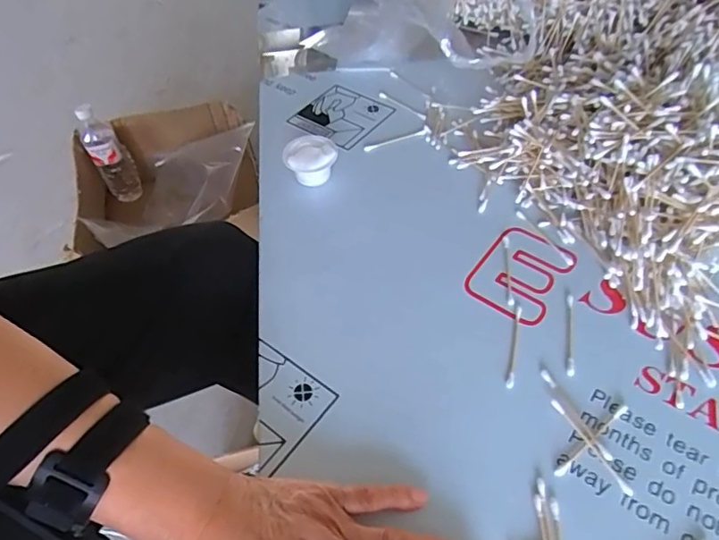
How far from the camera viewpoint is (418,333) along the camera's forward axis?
413 millimetres

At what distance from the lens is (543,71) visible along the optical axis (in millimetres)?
549

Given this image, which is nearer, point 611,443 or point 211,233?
point 611,443

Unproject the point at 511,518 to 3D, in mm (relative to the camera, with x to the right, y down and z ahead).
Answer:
(96, 156, 321)

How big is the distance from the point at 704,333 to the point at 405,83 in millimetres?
415

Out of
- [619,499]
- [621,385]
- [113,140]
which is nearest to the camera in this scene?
[619,499]

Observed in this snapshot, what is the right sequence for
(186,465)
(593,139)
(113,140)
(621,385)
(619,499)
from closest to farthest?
(186,465)
(619,499)
(621,385)
(593,139)
(113,140)

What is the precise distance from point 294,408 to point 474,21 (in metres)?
0.55

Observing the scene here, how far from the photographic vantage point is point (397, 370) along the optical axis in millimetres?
396

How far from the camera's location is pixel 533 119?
48.3 cm

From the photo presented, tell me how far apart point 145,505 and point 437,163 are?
40.8cm

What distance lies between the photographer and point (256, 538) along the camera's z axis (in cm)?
28.5

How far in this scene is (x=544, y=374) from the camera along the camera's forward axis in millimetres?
380

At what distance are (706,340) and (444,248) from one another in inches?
8.43

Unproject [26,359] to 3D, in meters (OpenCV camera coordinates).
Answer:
(-0.183, 0.049, 0.279)

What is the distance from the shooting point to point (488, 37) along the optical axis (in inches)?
26.70

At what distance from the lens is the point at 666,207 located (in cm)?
41.4

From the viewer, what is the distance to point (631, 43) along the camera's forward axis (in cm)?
54.6

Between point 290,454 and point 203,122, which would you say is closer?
point 290,454

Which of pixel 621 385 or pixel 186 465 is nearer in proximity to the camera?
pixel 186 465

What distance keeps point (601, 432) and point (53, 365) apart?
1.156ft

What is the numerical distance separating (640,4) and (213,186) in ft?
2.67

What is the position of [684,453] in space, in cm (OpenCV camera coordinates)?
(21.8, 12.3, 34.2)
